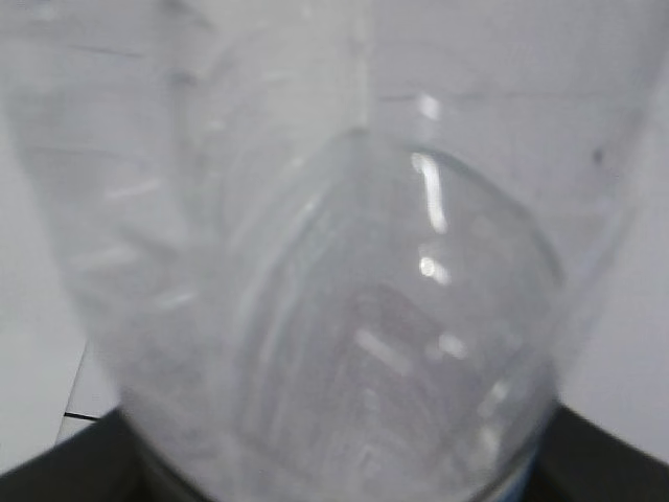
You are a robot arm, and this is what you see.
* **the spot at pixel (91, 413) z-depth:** 52.5 cm
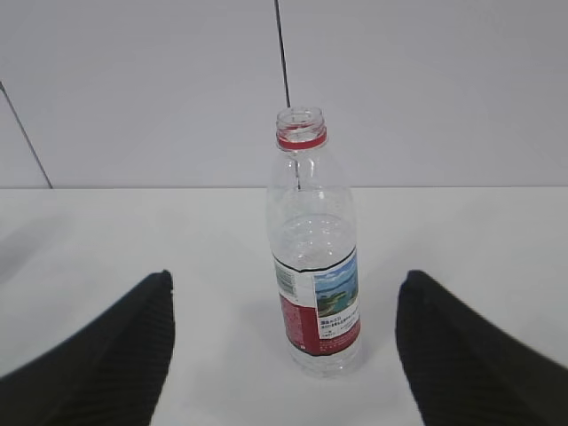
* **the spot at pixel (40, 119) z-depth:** 63.1 cm
